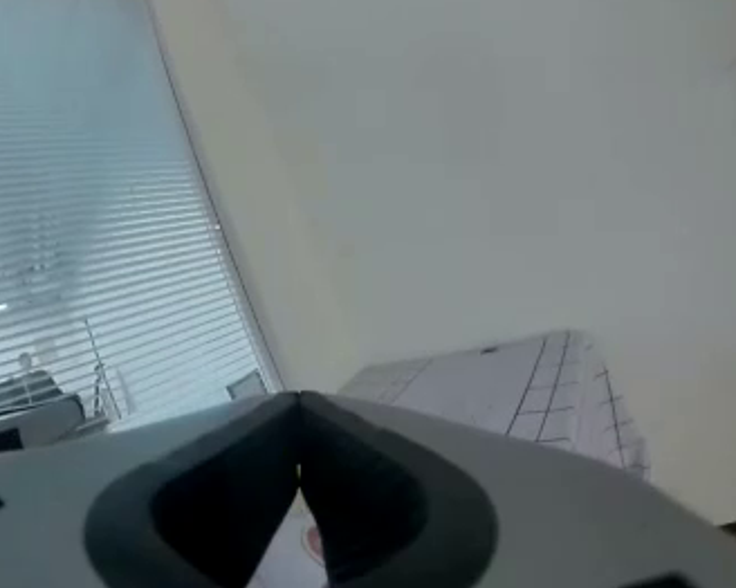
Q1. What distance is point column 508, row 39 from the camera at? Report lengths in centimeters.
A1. The depth is 56.8 cm.

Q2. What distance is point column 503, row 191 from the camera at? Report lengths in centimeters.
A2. The depth is 69.9 cm.

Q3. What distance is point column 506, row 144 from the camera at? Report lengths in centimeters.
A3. The depth is 66.0 cm.

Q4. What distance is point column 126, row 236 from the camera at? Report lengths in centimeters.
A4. The depth is 65.5 cm.

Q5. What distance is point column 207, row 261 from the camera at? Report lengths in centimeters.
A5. The depth is 80.2 cm.

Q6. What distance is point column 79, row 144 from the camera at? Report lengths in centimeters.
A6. The depth is 58.4 cm.

